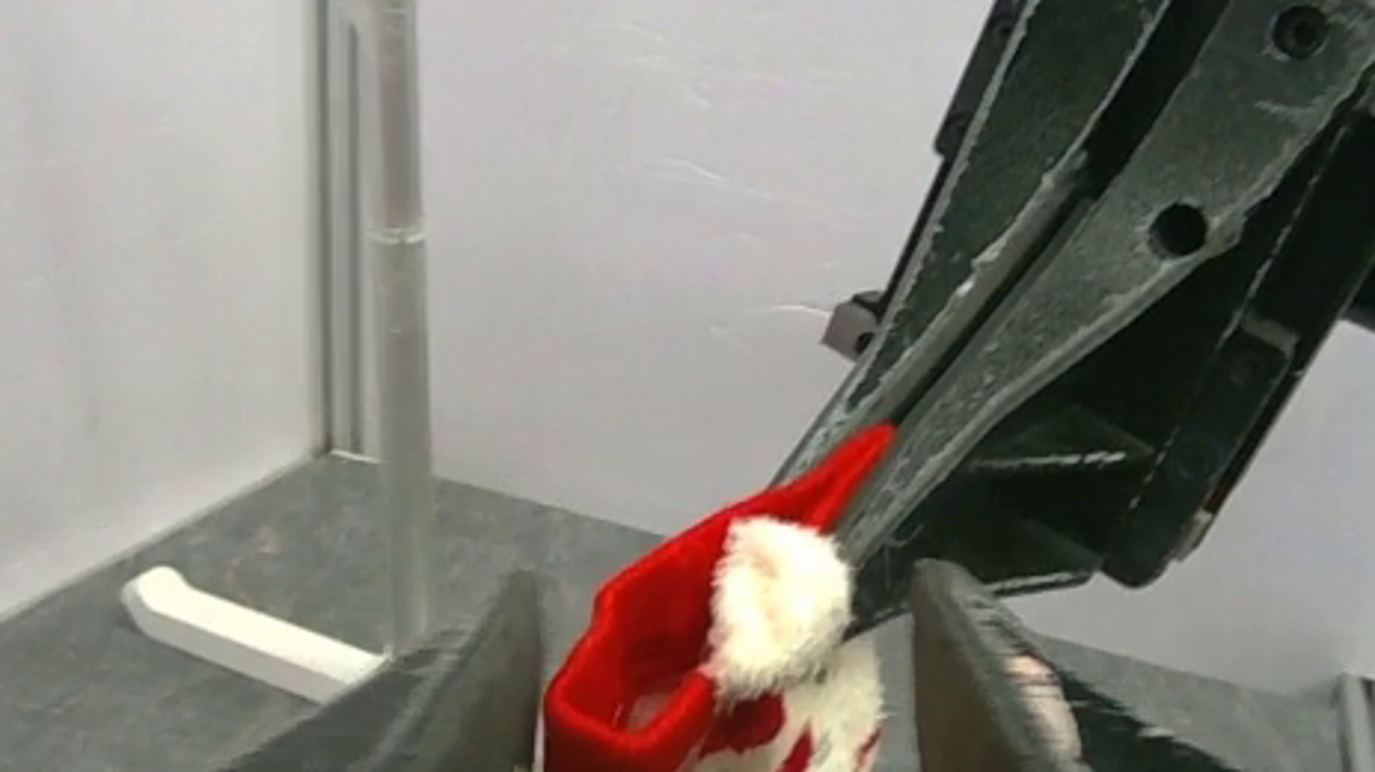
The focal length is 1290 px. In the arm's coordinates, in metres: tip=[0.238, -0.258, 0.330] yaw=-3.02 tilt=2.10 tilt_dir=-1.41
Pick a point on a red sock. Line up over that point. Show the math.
Red sock: at (717, 690)
Where the gripper would land: (724, 594)
Offset right in the image ≈ -0.001 m
Offset up in the image ≈ -0.014 m
Image right, in the arm's axes = (cos(yaw), sin(yaw)) = (cos(-3.02), sin(-3.02)) = (-0.993, -0.121)
Image up, in the arm's axes = (-sin(yaw), cos(yaw)) = (0.121, -0.993)
Move = offset right × image right + offset up × image up = -0.001 × (-0.993, -0.121) + (-0.014) × (0.121, -0.993) = (-0.001, 0.014) m
Goal = tip + move = (0.238, -0.258) + (-0.001, 0.014) = (0.237, -0.244) m
Distance to move = √((-0.001)² + 0.014²) = 0.014 m
Already lined up (within 0.02 m)? 0.014 < 0.02, so yes
